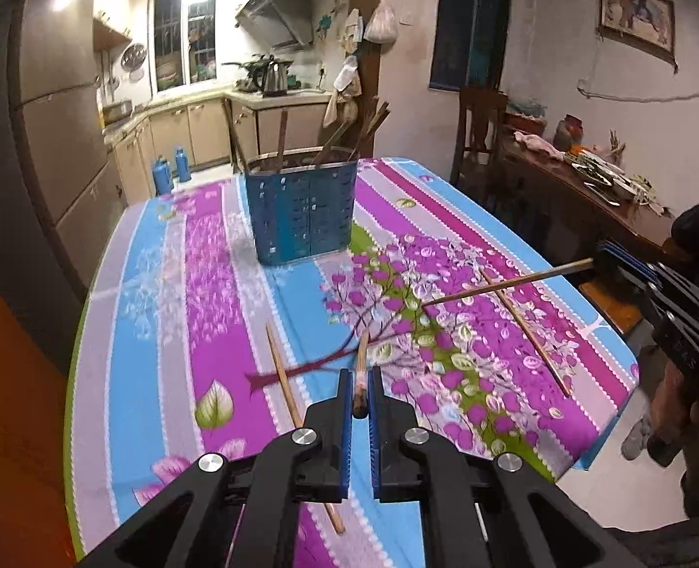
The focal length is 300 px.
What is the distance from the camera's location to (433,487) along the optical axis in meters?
0.06

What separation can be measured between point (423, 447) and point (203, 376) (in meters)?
0.29

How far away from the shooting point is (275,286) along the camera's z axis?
0.40 meters

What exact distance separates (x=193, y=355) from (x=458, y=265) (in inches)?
15.52

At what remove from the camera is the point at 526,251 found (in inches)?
19.80

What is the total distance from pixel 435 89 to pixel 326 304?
1757 millimetres

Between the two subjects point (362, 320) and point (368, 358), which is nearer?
point (368, 358)

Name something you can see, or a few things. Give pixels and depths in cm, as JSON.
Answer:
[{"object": "dark sideboard", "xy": [581, 193], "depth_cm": 79.6}]

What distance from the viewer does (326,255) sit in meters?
0.45

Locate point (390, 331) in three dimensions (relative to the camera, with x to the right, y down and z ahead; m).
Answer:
(0.049, 0.056, 0.354)

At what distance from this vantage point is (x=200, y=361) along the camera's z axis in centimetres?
30.6

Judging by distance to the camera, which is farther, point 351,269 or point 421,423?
point 351,269

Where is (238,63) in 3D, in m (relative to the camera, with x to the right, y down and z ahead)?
(-0.951, -1.877, 1.948)

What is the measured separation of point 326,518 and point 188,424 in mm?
161

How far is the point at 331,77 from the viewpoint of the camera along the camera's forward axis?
166.1 cm

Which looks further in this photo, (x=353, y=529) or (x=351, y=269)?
(x=351, y=269)

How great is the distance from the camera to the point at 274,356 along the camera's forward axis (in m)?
0.32

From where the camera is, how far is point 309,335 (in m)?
0.34
